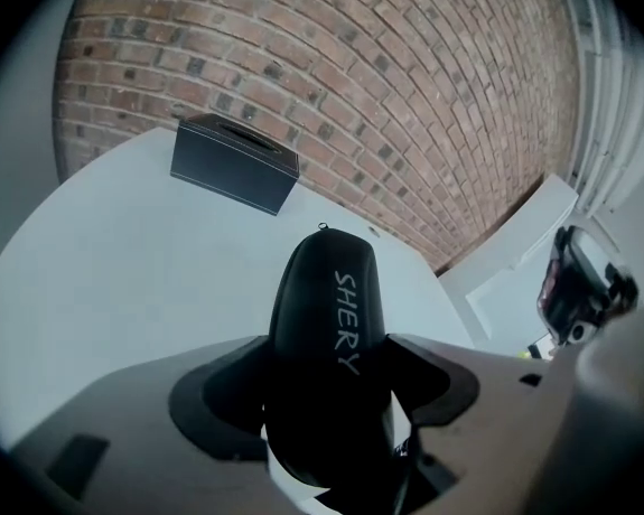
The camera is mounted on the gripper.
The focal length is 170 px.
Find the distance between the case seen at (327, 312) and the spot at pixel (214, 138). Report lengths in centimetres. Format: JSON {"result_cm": 26.9}
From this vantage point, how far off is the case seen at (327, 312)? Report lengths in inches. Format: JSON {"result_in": 3.9}
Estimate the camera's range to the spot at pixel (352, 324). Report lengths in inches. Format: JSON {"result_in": 3.8}
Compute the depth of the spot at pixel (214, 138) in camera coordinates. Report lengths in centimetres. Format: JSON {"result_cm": 18.4}
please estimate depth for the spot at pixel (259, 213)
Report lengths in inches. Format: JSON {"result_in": 11.3}
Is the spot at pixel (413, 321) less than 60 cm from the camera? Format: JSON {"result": true}
